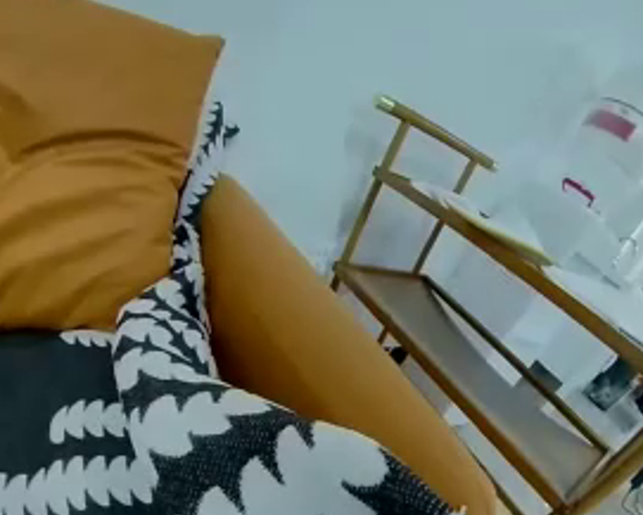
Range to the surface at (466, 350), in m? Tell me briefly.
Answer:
The surface at (466, 350) sits 0.678 metres from the camera.
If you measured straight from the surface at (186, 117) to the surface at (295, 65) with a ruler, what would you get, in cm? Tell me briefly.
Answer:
The estimated distance from the surface at (295, 65) to the surface at (186, 117) is 26.5 centimetres.
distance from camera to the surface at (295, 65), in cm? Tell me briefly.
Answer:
Along the camera's viewing axis, the surface at (295, 65) is 63.0 centimetres out.
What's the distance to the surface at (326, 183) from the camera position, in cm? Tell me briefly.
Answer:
The surface at (326, 183) is at a depth of 78.1 centimetres.
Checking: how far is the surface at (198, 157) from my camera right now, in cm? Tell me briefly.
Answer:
Along the camera's viewing axis, the surface at (198, 157) is 55.4 centimetres out.
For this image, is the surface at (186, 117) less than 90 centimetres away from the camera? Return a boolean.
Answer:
true
